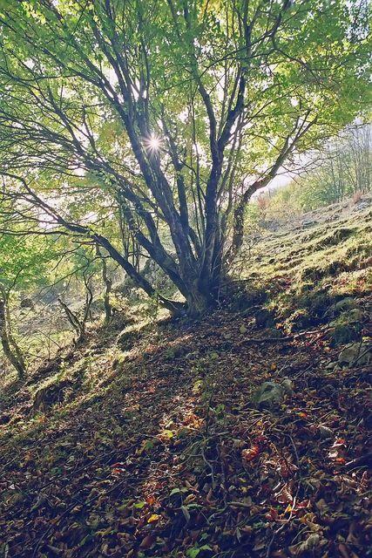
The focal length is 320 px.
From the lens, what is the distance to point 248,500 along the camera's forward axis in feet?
8.97

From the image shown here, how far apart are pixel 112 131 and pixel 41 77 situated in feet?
11.3

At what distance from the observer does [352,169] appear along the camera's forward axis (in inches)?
1276

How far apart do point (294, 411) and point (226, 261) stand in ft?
18.9

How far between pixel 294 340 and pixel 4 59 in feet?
24.1

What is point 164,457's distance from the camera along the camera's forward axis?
3.70 meters

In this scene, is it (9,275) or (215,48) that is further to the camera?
(9,275)

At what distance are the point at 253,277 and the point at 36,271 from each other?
6522 millimetres

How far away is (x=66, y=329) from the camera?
12586 millimetres

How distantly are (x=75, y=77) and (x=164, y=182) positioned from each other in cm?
304

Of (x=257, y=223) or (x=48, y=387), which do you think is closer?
(x=48, y=387)

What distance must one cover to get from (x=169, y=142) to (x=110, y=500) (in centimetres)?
757

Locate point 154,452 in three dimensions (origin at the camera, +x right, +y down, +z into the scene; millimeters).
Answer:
(-371, 2054, 3840)

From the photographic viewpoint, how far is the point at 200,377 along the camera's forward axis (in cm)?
527

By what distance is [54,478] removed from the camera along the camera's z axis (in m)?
4.18

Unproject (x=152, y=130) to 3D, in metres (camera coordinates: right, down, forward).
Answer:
(-0.80, -3.59, 7.86)

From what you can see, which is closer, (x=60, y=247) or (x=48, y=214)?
(x=48, y=214)

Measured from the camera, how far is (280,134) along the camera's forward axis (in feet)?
31.2

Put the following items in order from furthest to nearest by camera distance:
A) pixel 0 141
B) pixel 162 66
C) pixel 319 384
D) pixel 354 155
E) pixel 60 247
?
pixel 354 155
pixel 60 247
pixel 0 141
pixel 162 66
pixel 319 384

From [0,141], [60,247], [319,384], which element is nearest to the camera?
[319,384]

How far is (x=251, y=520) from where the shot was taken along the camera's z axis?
256 centimetres

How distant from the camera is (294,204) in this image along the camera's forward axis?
34.3 m

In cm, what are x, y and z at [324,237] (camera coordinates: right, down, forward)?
(384, -115, 901)
